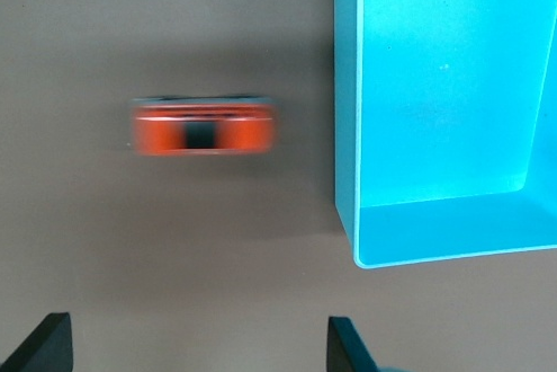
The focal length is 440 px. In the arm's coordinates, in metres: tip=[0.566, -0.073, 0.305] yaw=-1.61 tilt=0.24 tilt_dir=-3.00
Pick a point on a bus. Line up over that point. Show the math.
Bus: at (203, 130)
Spot straight below the gripper: (205, 135)
Gap right in the image: about -0.002 m
Gap up in the image: about 0.005 m
Image right, in the arm's axes = (cos(yaw), sin(yaw)) = (cos(-1.61), sin(-1.61)) = (-0.039, -0.999)
Image up, in the arm's axes = (-sin(yaw), cos(yaw)) = (0.999, -0.039)
Move = gap right * image right + gap up * image up = -0.002 * (-0.039, -0.999) + 0.005 * (0.999, -0.039) = (0.005, 0.002) m
Target = tip + move = (0.566, -0.073) + (0.005, 0.002) = (0.571, -0.071) m
Distance to move = sqrt(0.005^2 + 0.002^2) = 0.005 m
Lined up before moving (within 0.02 m)? 0.005 < 0.02, so yes
